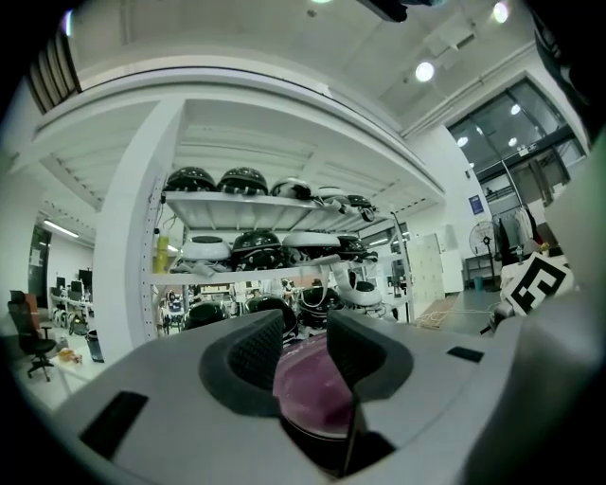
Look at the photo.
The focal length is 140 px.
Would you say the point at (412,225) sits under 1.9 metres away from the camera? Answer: No.
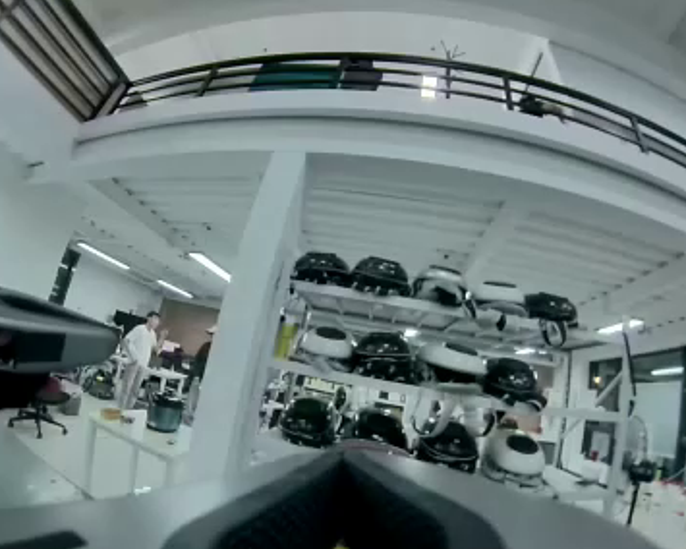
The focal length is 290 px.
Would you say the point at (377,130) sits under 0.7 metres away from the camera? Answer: No.
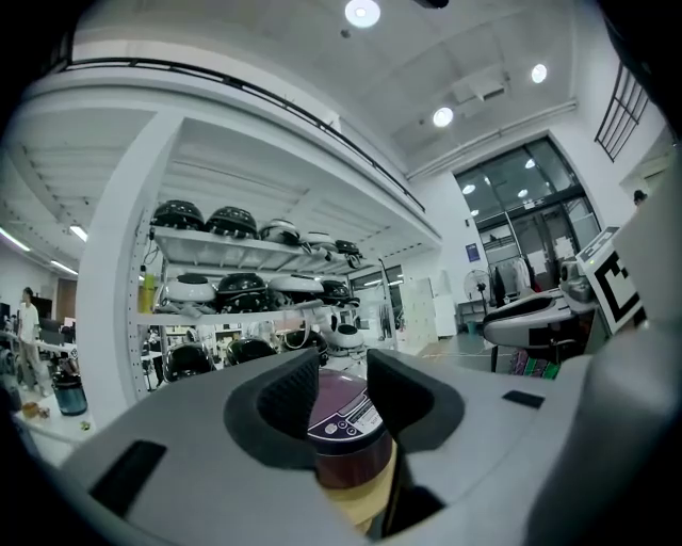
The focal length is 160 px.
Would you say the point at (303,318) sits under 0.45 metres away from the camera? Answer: No.
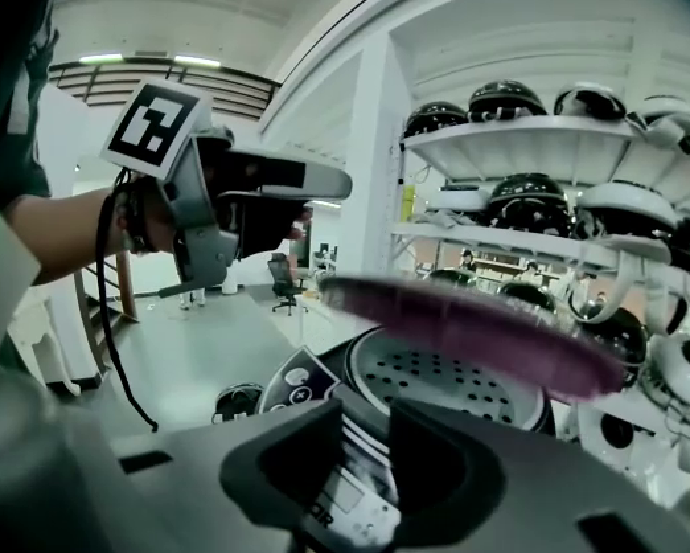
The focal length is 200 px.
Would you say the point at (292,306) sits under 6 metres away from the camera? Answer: Yes.
